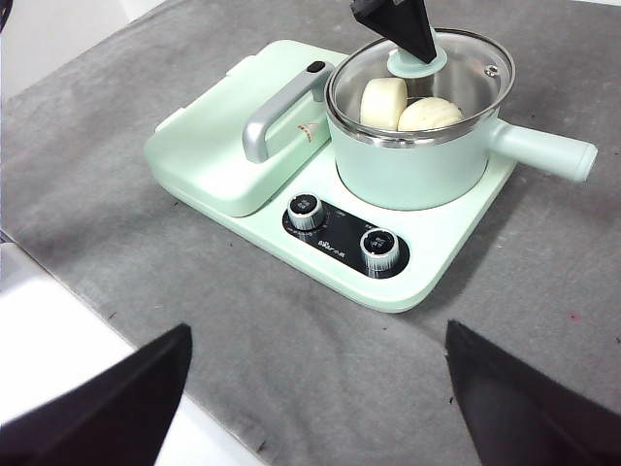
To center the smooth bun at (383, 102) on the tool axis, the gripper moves 6 cm right and 4 cm up.
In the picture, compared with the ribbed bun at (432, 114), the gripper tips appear lower.
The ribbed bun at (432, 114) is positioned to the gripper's right.
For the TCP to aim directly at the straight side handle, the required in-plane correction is 18 cm right and 1 cm up.
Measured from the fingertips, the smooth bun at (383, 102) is 33 cm away.
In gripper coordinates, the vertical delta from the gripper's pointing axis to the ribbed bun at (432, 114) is 3 cm up.
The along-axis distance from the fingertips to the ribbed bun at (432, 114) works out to 30 cm.
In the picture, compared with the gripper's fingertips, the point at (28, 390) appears lower.
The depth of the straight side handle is 35 cm.
